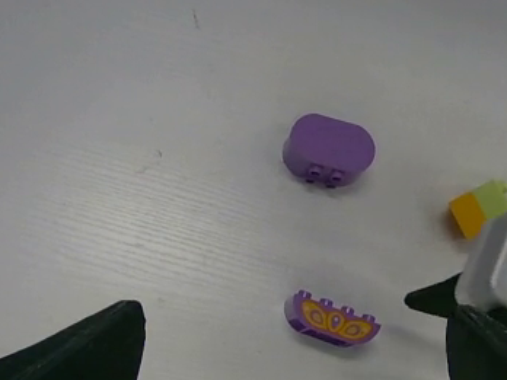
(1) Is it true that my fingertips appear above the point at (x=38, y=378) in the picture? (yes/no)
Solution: Yes.
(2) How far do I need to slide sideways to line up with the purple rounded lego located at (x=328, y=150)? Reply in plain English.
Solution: I need to move sideways to line up with the purple rounded lego located at (x=328, y=150), and the move is 1.6 centimeters to the right.
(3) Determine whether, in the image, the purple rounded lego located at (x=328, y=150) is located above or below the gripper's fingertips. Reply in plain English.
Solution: In the image, the purple rounded lego located at (x=328, y=150) is above the gripper's fingertips.
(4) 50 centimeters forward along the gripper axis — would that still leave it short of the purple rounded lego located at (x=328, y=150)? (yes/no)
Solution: No.
